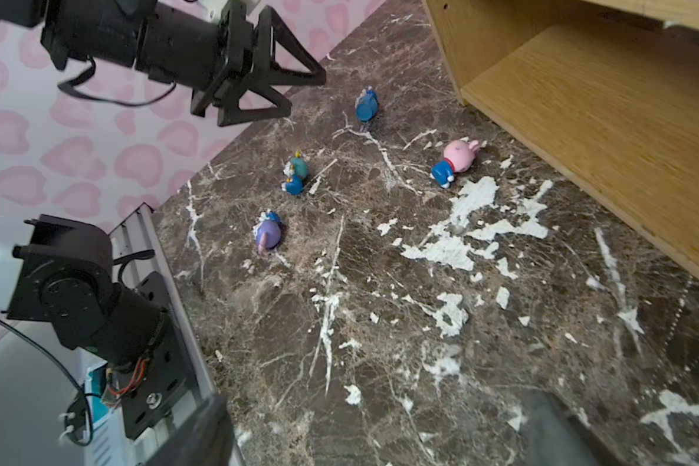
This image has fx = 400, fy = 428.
Q1. How far is the blue toy at <367, 101> from the end effector fingertips?
A1. 44 cm.

